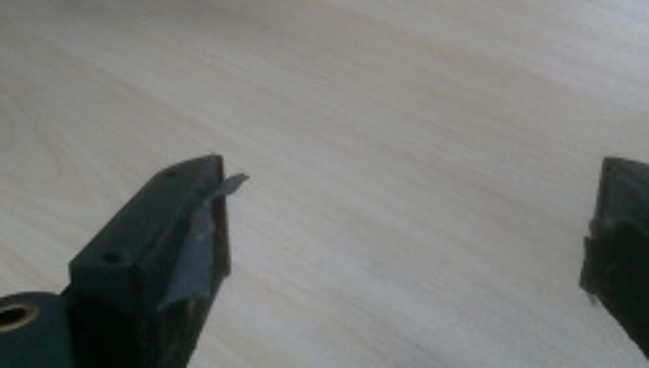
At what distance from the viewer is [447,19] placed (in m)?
0.23

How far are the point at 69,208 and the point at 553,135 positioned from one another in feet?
0.55

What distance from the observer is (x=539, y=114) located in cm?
19.5

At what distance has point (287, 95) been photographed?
8.57 inches

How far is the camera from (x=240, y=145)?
0.21 m

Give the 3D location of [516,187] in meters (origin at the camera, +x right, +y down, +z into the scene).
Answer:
(0.061, 0.001, 0.179)

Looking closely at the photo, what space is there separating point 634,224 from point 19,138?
0.718 feet

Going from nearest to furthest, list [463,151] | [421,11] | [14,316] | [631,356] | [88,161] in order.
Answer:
[14,316]
[631,356]
[463,151]
[88,161]
[421,11]

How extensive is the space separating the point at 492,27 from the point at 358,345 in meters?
0.14

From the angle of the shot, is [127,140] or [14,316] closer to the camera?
[14,316]

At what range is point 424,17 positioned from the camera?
9.21 inches

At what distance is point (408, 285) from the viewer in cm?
16.6

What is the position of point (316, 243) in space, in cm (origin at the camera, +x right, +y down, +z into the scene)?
(-0.2, 1.8, 17.9)

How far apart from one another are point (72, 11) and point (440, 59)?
0.18 meters

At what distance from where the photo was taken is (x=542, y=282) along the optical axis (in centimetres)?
16.0

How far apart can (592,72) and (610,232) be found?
133 millimetres

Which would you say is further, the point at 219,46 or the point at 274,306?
the point at 219,46

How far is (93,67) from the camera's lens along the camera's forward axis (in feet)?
0.80

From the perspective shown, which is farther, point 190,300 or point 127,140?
point 127,140

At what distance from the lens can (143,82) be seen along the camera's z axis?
0.769ft

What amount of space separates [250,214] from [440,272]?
6.4cm

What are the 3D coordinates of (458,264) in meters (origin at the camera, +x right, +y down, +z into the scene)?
(0.040, 0.023, 0.167)

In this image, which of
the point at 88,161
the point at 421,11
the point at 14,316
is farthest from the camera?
the point at 421,11
